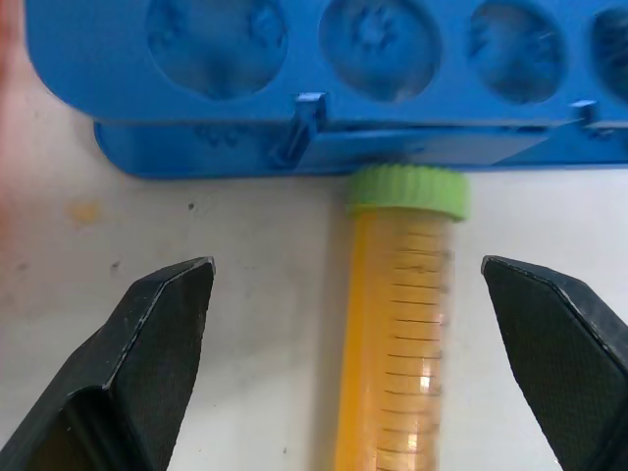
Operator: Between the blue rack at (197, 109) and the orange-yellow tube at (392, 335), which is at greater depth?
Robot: The orange-yellow tube
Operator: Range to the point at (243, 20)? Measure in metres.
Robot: 0.089 m
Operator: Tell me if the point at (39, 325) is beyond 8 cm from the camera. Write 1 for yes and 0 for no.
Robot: 1
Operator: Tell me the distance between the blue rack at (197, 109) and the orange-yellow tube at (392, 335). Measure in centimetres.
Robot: 8.2 cm
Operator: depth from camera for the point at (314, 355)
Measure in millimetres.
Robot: 123 mm
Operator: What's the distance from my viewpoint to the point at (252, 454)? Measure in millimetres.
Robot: 116 mm
